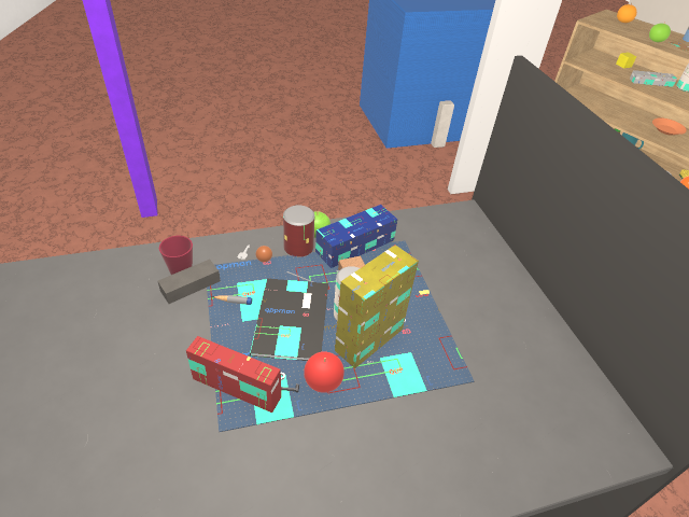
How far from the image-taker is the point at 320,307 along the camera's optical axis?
1124 millimetres

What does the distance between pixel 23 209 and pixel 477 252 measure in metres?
2.186

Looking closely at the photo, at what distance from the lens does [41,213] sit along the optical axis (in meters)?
2.407

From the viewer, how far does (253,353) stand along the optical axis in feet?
3.381

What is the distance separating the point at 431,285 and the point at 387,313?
0.255 meters

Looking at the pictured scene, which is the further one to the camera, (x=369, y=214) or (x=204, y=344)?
(x=369, y=214)

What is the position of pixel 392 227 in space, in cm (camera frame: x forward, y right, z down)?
(127.4, 12.0, -7.7)

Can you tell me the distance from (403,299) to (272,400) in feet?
1.034

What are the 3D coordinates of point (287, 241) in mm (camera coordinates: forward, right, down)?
(1219, -135, -40)

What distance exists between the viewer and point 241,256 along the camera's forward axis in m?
1.235

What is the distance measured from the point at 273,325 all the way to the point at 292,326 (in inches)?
1.53

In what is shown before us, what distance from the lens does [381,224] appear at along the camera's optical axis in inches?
49.01

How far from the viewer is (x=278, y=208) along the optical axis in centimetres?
255.3

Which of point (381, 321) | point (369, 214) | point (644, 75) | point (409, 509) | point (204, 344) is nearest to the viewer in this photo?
point (409, 509)

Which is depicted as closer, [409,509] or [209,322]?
[409,509]

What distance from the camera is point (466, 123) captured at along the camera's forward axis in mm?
2461

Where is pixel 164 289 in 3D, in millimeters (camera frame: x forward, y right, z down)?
(1100, -390, 66)

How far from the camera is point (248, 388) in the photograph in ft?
3.018

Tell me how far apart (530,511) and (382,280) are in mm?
458

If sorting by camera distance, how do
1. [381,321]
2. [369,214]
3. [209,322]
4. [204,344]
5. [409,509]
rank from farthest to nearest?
[369,214] → [209,322] → [381,321] → [204,344] → [409,509]

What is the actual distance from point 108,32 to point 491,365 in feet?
5.735

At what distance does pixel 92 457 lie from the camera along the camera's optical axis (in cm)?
86.9

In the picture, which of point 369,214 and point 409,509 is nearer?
point 409,509
